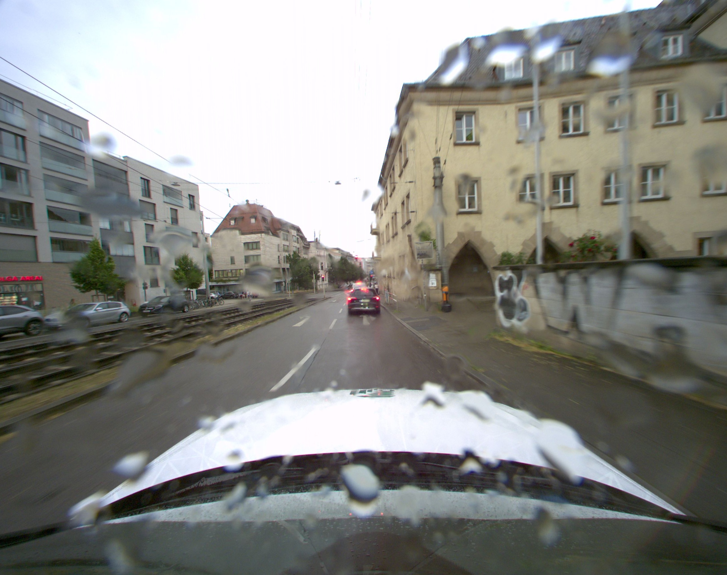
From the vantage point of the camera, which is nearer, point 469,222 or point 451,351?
point 451,351

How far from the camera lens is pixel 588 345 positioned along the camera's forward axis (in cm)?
444

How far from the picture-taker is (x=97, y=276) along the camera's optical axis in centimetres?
2204

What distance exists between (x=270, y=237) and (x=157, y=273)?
33.9m

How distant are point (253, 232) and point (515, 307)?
223ft

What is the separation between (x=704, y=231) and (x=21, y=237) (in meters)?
48.8

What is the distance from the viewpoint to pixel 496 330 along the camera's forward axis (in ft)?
24.2

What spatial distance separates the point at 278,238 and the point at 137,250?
3983 cm

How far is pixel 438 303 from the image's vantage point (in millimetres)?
13671

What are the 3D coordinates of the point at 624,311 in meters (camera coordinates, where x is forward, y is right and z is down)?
(3.85, 3.62, 0.35)

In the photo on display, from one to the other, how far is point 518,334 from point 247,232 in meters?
68.7

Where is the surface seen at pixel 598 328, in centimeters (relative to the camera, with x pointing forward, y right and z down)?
(426, 361, 66)

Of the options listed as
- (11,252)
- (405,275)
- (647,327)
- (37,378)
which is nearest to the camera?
(647,327)

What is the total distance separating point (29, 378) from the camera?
18.5 ft

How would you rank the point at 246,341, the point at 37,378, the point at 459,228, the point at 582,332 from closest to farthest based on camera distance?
the point at 582,332, the point at 37,378, the point at 246,341, the point at 459,228

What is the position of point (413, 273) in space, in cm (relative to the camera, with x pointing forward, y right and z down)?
(1889, 312, -87)

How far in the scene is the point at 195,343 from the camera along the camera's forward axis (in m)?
7.72

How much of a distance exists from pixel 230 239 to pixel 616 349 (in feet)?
241

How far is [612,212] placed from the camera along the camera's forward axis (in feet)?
49.6

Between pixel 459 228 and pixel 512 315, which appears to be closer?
pixel 512 315

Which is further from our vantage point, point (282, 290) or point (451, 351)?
point (282, 290)

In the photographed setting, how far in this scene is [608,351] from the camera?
13.5 feet

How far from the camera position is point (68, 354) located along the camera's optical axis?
25.0ft
